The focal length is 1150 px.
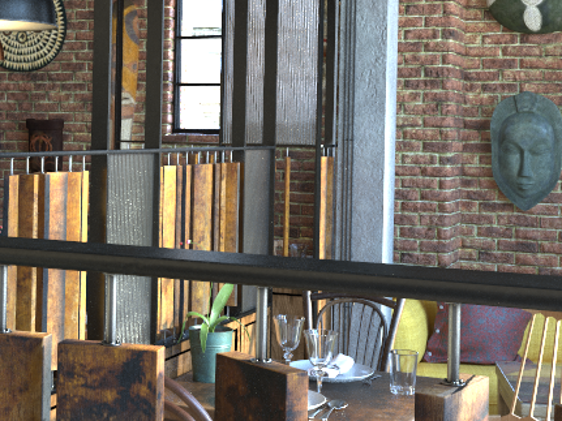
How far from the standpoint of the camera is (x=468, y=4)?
646 cm

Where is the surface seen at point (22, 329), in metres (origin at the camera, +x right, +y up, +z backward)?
(-0.62, -0.29, -2.74)

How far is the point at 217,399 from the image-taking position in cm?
64

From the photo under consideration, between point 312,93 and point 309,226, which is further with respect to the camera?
point 309,226

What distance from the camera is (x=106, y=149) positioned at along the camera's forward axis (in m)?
3.06

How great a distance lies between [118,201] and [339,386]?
2.98 feet

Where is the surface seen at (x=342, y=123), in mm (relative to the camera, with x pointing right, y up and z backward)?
(264, 388, -5155)

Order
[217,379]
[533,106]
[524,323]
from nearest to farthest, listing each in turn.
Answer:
[217,379], [524,323], [533,106]

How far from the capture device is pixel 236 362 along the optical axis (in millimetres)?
622

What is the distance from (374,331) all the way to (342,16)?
1.39m

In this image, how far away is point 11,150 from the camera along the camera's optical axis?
7.43 metres

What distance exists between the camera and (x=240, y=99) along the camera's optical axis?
407 centimetres

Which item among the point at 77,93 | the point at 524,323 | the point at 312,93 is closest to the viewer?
the point at 312,93

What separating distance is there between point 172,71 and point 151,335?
12.8 feet

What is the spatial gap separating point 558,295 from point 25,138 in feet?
23.3

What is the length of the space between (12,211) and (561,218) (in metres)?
4.28

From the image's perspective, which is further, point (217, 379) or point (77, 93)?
point (77, 93)

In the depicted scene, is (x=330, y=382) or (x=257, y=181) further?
(x=257, y=181)

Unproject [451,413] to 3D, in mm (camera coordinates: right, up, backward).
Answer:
(79, -95, -568)

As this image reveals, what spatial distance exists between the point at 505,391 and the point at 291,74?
5.17 ft

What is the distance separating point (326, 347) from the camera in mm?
3326

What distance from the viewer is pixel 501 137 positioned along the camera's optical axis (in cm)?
637

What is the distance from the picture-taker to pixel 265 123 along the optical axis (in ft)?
14.4
